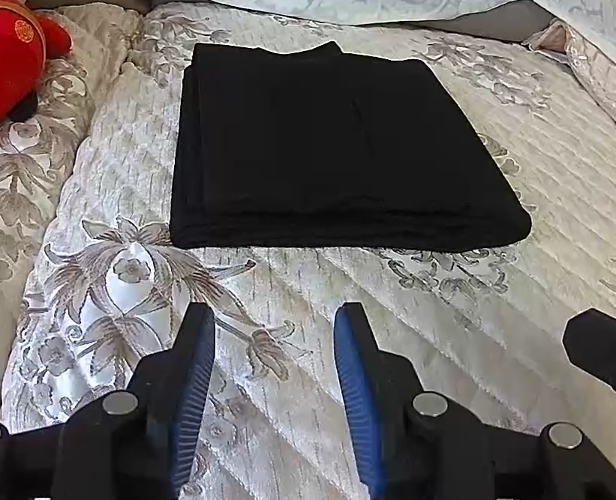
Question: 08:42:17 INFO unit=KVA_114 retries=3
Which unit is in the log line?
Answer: KVA_114

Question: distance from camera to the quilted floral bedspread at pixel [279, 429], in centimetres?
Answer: 19.3 cm.

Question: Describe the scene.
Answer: A neatly folded black cloth item lies on a pale quilted surface with a brownish floral pattern. Two dark gripper fingers with ridged blue inner pads reach in from the bottom, and part of a red object shows at the upper left.

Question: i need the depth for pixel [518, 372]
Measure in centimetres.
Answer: 23.9 cm.

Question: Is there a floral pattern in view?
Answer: Yes, there are flowers on the quilted cover.

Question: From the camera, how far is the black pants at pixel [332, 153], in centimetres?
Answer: 27.4 cm.

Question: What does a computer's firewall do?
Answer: Filters network traffic

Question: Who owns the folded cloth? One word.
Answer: Unknown

